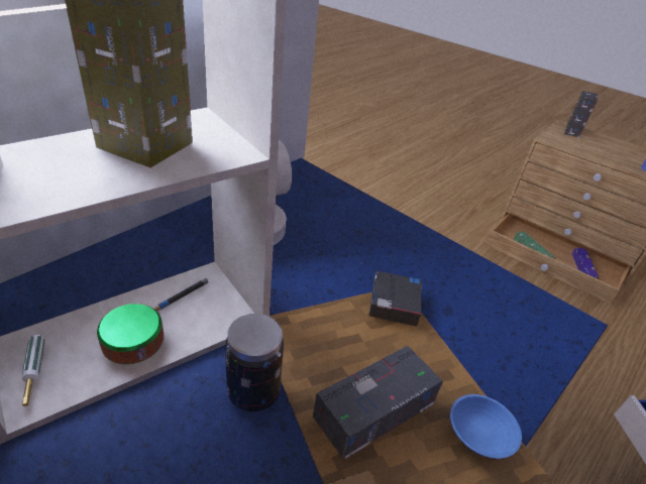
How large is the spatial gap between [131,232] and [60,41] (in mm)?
345

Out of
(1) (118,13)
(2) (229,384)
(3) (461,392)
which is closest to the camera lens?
(1) (118,13)

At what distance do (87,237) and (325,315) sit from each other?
435 millimetres

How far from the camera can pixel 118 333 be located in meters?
0.606

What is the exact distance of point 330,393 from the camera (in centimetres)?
56.8

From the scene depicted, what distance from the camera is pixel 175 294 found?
70.7 centimetres

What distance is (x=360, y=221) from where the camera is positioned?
952 mm

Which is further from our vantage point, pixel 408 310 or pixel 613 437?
pixel 613 437

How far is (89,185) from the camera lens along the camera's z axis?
451 millimetres

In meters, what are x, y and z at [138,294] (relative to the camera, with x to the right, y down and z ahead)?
(-0.285, 0.082, 0.710)

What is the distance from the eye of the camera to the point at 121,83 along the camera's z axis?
1.443ft

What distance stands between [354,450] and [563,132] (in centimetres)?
206.5

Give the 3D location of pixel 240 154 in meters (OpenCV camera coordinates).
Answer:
(-0.093, -0.099, 0.529)

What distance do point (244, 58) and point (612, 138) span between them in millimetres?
2179

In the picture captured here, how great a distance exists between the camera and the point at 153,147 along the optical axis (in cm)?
48.0

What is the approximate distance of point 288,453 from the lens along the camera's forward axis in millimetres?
559

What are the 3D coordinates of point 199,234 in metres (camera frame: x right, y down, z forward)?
(-0.230, -0.014, 0.864)

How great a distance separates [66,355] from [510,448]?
22.71 inches

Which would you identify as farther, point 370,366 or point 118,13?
point 370,366

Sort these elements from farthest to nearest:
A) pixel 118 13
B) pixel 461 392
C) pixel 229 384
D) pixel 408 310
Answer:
pixel 408 310 → pixel 461 392 → pixel 229 384 → pixel 118 13

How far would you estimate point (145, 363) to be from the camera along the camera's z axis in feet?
2.020

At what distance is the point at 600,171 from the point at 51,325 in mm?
2059
